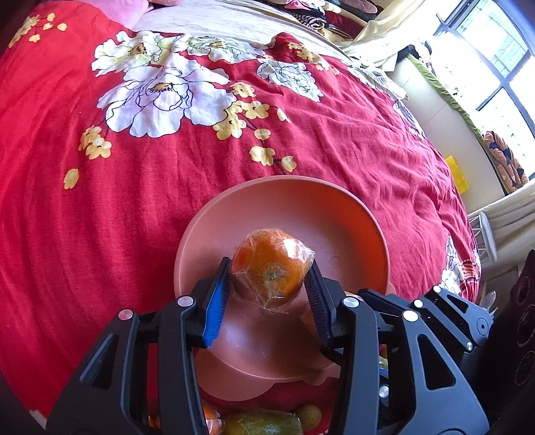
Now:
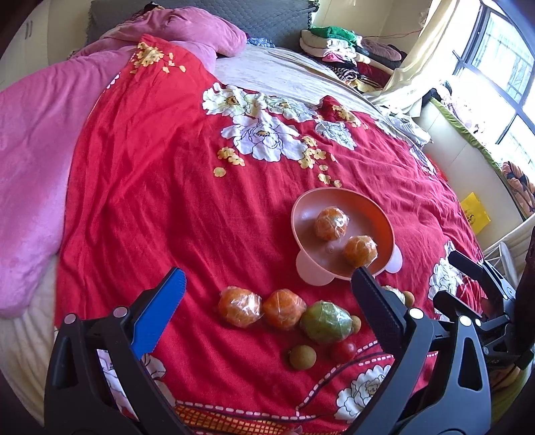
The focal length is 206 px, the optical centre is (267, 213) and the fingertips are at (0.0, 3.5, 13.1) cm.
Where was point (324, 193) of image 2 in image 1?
[261, 191]
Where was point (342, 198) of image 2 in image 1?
[296, 196]
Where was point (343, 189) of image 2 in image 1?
[299, 176]
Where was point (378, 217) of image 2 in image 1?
[363, 228]
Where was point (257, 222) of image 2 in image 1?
[116, 282]
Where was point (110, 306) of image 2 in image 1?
out of view
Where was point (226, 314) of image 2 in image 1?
out of view
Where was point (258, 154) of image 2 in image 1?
[139, 127]
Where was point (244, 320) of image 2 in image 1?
out of view
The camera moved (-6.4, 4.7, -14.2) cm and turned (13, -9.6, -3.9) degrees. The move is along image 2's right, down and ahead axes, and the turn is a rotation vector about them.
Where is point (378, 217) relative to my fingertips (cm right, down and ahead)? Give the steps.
Match in image 1: (363, 228)
Lens distortion: large, but it mostly cancels out here
Corrected for the turn = (363, 228) rotated by (-13, 9.6, 3.9) degrees = (412, 290)
Shift in y = 290 - 217 = 73 px
Pixels from centre = 290 - 213 = 77 px
Depth = (focal length × move down - pixels from centre × move ahead) / shift = (206 × 4.7 - 77 × (-14.2)) / 73 = (968.2 - (-1093.4)) / 73 = 2061.6 / 73 = 28.2 cm
Right of the camera ≈ 17.0 cm
Down from the camera ≈ 0.6 cm
From the fingertips = (right, down, depth) - fingertips = (17.0, 0.6, 28.2) - (0.0, 3.5, 13.1) = (17.0, -2.9, 15.1) cm
Between the fingers? no
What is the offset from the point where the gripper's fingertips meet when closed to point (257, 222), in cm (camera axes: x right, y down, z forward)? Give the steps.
Match in image 1: (116, 282)
Lens distortion: too large to triangulate
Estimated depth ≈ 23.8 cm
Right of the camera ≈ -1.1 cm
Down from the camera ≈ 0.9 cm
From the fingertips = (right, down, depth) - fingertips = (-1.1, 0.9, 23.8) - (0.0, 3.5, 13.1) = (-1.1, -2.6, 10.7) cm
Between the fingers? no
